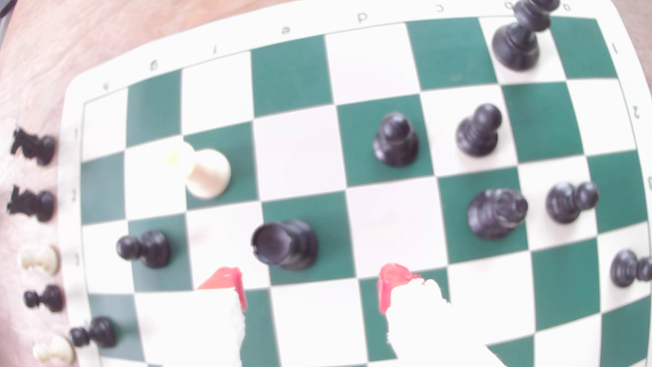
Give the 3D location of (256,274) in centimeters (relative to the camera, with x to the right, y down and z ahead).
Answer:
(-3.7, 3.5, 17.5)

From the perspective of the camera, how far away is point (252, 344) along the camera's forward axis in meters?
0.171

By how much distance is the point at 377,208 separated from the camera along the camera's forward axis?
0.565 feet

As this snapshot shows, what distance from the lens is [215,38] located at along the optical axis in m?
0.193

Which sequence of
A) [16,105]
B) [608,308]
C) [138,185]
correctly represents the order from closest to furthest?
[608,308]
[138,185]
[16,105]

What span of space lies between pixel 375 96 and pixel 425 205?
0.052 m

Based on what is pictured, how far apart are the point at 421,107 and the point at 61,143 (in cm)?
20.9

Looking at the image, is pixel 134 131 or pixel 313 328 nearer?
pixel 313 328

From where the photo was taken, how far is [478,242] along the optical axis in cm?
16.5

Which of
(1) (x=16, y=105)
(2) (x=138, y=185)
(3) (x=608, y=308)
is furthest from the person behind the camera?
(1) (x=16, y=105)

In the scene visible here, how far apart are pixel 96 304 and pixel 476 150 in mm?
207

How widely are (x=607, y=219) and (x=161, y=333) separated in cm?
22.0

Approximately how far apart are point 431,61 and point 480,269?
0.093 m

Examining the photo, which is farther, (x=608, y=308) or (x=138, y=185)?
(x=138, y=185)

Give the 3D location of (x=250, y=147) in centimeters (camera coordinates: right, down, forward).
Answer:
(-4.1, -2.0, 18.3)

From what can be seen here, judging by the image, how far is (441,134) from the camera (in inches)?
6.80

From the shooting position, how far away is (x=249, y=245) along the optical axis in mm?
177

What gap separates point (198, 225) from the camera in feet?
0.595

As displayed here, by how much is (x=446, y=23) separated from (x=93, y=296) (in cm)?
23.1

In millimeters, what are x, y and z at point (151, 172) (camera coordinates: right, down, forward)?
(-94, -10, 188)

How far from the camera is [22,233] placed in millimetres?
199

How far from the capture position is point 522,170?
166 mm
